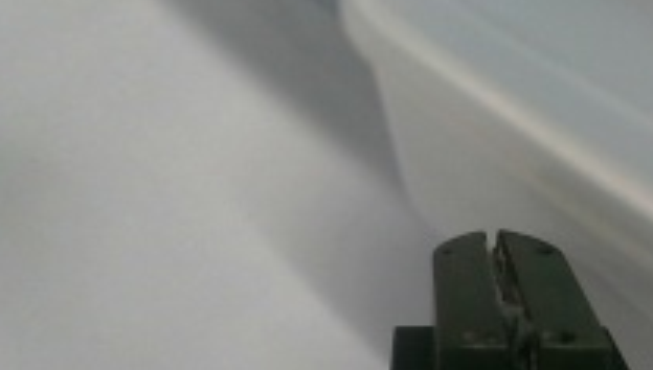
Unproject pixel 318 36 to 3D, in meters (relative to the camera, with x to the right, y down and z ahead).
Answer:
(-0.001, -0.051, 0.243)

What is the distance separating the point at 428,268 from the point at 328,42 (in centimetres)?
10.0

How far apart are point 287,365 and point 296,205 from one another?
49 millimetres

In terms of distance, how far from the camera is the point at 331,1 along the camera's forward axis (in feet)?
0.834

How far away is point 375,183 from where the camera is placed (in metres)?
0.195

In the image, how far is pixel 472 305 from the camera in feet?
0.279

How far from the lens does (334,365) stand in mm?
162

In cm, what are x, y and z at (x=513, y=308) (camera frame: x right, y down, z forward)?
(2.4, 1.6, 8.5)

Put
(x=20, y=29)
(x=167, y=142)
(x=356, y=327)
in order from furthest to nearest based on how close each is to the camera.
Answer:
(x=20, y=29) > (x=167, y=142) > (x=356, y=327)

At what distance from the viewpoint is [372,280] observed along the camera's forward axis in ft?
0.574

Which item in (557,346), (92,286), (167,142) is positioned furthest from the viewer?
(167,142)

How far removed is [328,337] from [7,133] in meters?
0.141

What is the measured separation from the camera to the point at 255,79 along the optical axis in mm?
236

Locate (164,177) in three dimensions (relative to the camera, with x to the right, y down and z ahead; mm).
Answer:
(-47, -2, 216)

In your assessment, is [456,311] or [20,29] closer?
[456,311]

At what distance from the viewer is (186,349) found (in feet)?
0.575

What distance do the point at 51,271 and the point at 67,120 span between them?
61mm

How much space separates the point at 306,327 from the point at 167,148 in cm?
8.3

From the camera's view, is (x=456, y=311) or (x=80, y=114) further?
(x=80, y=114)

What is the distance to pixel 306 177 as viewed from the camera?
20.3 centimetres

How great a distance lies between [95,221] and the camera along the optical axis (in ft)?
0.692

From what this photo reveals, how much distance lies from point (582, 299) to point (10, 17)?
270mm
